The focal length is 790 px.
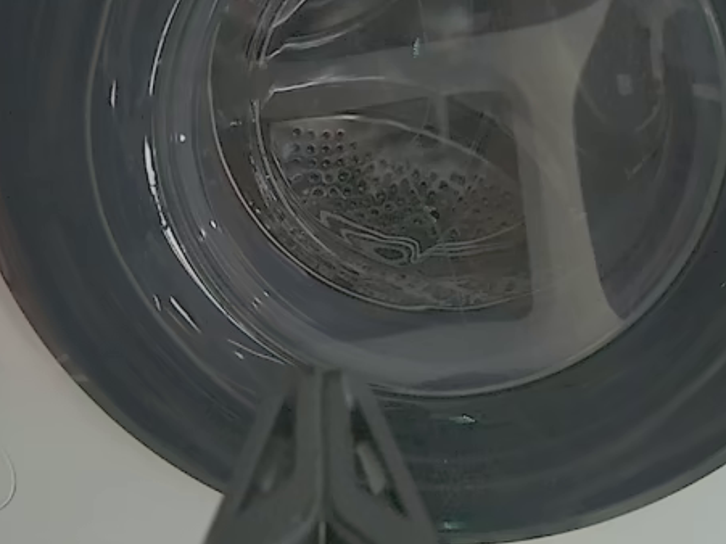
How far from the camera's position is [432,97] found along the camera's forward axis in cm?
42.6

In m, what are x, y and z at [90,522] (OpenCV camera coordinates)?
(-0.186, 0.173, 0.526)

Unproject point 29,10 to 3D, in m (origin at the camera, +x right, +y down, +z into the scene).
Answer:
(-0.149, -0.117, 0.354)

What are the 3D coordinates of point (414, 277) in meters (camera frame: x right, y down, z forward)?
(0.031, 0.005, 0.463)

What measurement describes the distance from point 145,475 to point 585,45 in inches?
14.41

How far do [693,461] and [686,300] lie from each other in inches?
3.56

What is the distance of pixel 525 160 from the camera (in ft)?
1.395

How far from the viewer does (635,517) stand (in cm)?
49.4

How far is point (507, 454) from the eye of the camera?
17.74 inches

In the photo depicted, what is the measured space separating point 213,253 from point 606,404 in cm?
23.2

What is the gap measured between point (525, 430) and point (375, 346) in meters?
0.098

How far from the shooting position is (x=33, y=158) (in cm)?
37.9

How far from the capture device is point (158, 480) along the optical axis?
505 mm

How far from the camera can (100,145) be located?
0.389 metres

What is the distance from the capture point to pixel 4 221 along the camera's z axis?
38.7cm

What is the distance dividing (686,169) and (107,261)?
0.292m

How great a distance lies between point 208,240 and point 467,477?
201mm

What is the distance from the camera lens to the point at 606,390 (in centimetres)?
43.0
